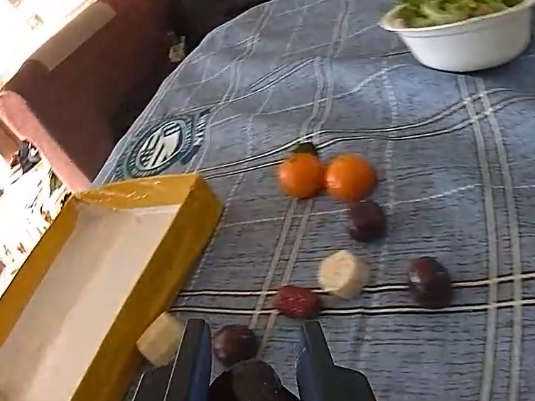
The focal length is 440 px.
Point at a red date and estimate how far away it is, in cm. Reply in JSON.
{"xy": [295, 301], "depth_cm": 26.4}
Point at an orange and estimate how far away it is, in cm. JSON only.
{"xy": [351, 176], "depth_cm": 30.3}
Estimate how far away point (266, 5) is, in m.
0.731
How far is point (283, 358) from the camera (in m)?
0.257
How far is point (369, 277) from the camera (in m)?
0.264
